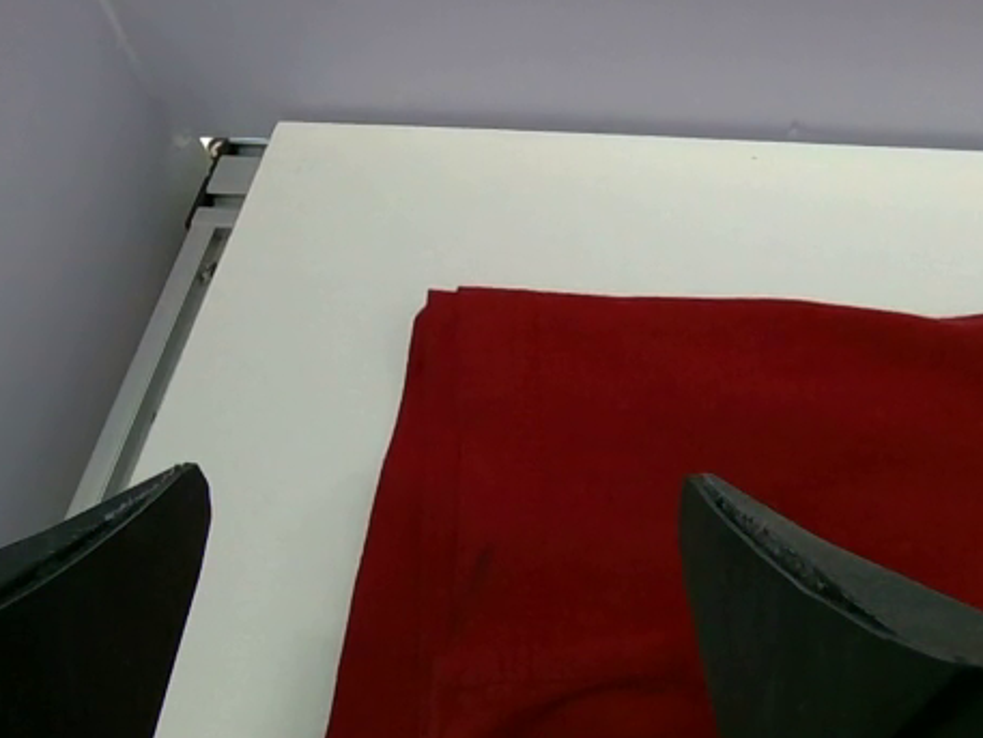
Query: Could you estimate how far the maroon cloth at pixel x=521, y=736 is from the fingertips of the gripper?
Result: around 4 inches
